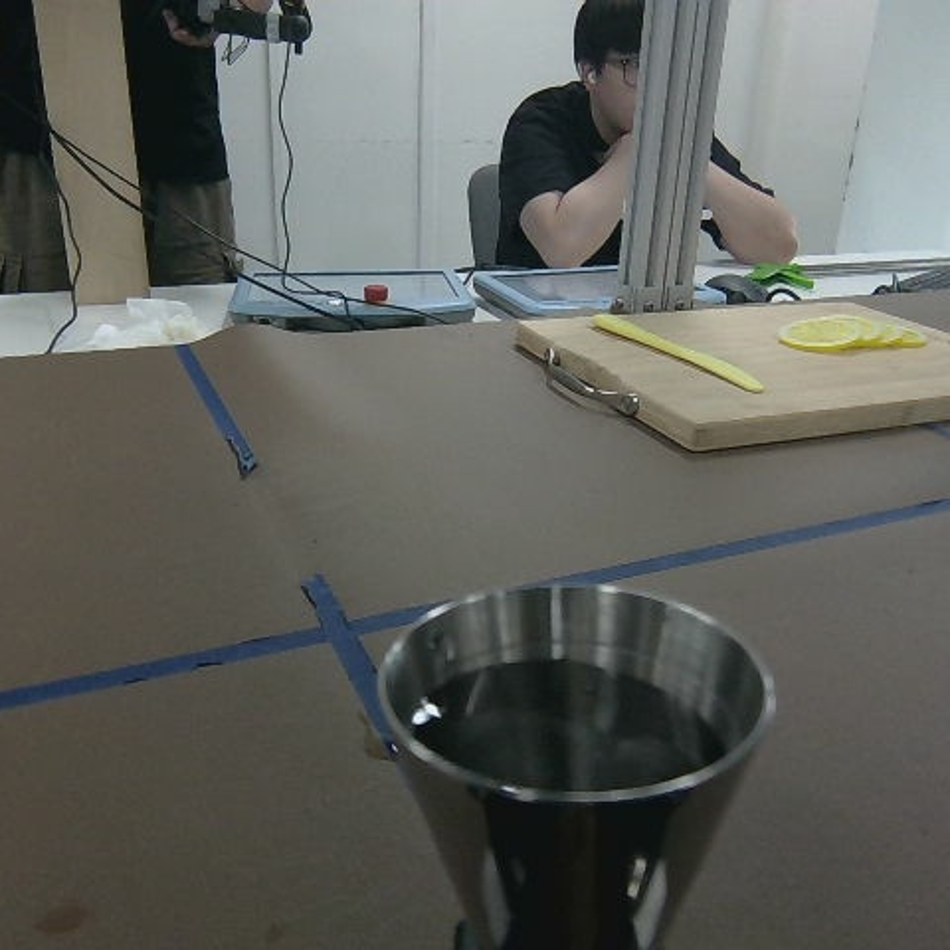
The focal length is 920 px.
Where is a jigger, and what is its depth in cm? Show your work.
Pixel: (584, 852)
Endpoints: (402, 767), (741, 767)
Size in the image = 741 − 402 = 339 px
Actual size ≈ 6.4 cm
Distance = focal length × actual size / size in the image = 920 × 6.4 / 339 = 17.4 cm
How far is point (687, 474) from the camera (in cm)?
48.5
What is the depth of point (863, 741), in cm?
29.0
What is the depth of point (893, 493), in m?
0.474
